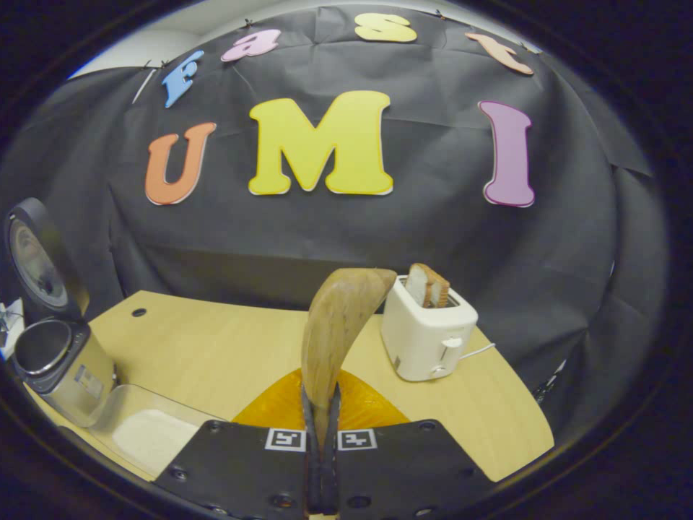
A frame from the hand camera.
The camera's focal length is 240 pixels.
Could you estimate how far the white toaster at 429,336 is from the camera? Looks like 33.8 centimetres.
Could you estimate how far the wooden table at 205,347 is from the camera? Looks like 43.8 centimetres.
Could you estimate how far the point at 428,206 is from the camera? Looks like 49.8 centimetres.
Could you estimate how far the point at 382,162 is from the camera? Looks like 48.5 centimetres.
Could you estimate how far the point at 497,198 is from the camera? Looks like 45.1 centimetres.
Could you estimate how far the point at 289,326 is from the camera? Looks like 57.5 centimetres.
